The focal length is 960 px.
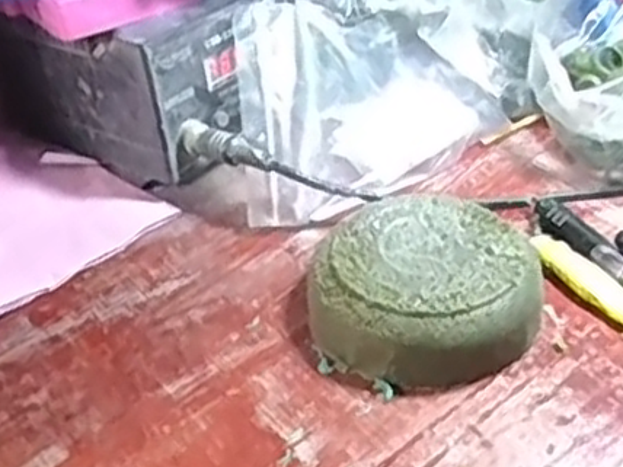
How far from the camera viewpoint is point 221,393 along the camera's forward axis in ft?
1.365

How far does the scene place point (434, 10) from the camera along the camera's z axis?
0.574m

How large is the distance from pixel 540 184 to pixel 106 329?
24.9 centimetres

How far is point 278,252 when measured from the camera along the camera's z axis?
493 millimetres

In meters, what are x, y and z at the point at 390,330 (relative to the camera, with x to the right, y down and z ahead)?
(0.033, 0.041, 0.401)

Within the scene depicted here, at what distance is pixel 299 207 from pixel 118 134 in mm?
105

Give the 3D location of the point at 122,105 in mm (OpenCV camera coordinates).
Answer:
(-98, -67, 516)

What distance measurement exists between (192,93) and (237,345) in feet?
0.498

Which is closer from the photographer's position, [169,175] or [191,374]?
[191,374]

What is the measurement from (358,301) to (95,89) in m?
0.204

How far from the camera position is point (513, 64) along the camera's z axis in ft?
1.918

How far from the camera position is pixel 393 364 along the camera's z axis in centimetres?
40.8

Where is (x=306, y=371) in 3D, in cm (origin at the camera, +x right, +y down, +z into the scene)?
(-0.2, 6.1, 42.2)

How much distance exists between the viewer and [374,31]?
23.72 inches

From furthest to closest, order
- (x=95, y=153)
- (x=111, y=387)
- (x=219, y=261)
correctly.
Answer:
(x=95, y=153), (x=219, y=261), (x=111, y=387)

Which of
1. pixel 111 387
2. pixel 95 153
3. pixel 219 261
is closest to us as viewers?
pixel 111 387

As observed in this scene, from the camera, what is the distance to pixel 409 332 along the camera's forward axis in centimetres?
39.9

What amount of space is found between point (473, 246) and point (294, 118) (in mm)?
138

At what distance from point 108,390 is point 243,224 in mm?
125

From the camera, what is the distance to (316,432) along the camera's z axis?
394mm

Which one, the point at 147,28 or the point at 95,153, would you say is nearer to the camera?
the point at 147,28

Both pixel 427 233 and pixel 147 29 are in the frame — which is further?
pixel 147 29

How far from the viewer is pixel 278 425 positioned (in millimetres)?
398
